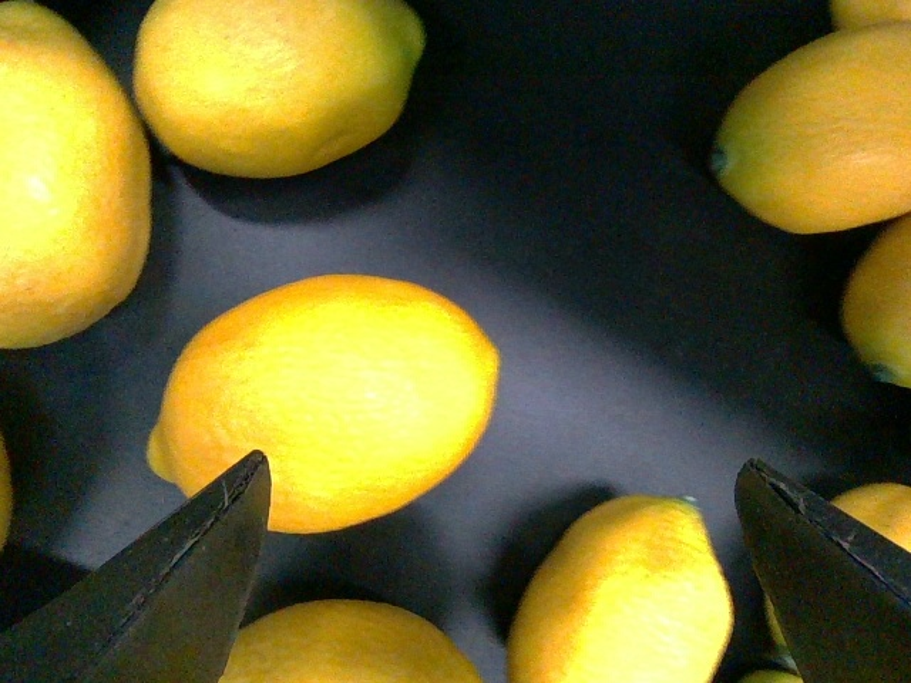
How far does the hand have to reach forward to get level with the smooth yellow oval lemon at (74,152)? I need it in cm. Approximately 5.7 cm.
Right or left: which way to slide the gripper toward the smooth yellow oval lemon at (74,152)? Easy: left.
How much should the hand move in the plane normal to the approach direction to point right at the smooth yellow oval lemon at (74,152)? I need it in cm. It's 9.5 cm left and 4.4 cm up in the gripper's frame.
